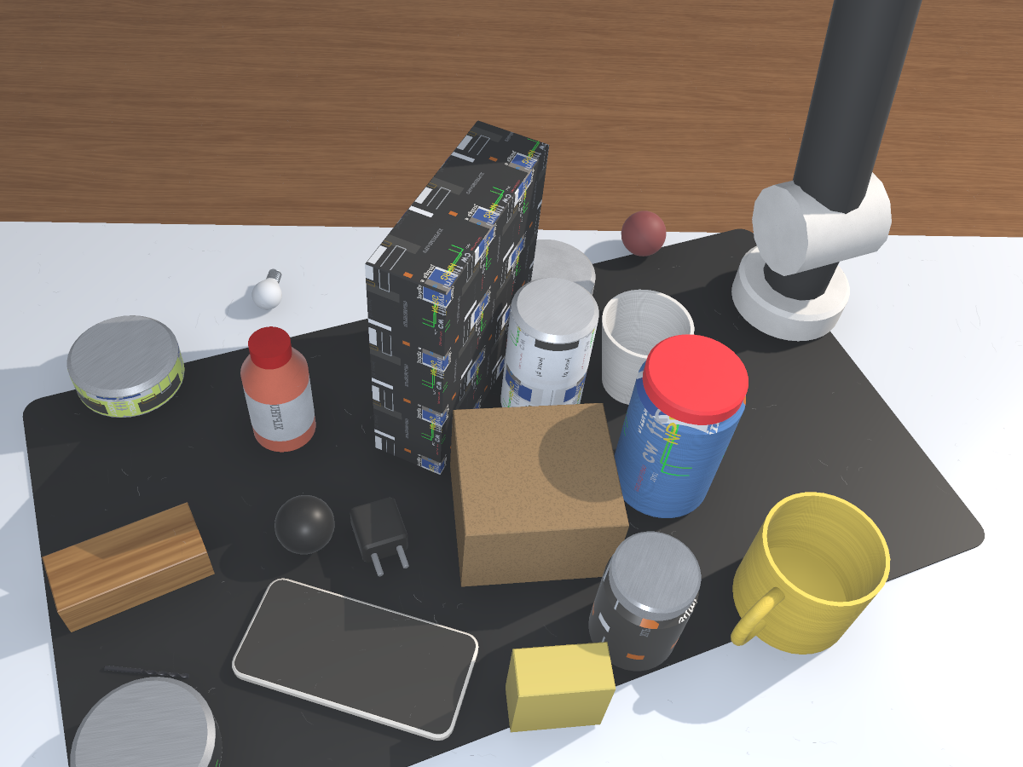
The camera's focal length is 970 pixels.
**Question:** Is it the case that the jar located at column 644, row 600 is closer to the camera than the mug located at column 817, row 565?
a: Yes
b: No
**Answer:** a

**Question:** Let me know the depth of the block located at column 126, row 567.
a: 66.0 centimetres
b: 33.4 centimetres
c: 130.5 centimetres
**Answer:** a

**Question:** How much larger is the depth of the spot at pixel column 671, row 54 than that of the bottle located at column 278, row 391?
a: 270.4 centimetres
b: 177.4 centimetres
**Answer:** b

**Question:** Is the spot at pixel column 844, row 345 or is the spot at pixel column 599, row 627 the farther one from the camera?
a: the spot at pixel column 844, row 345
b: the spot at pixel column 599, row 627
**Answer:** a

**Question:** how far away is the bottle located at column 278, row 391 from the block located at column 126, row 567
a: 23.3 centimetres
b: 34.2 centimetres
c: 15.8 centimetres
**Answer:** c

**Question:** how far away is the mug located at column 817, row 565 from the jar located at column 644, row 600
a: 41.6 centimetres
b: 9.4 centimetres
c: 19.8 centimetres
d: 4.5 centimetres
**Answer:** c

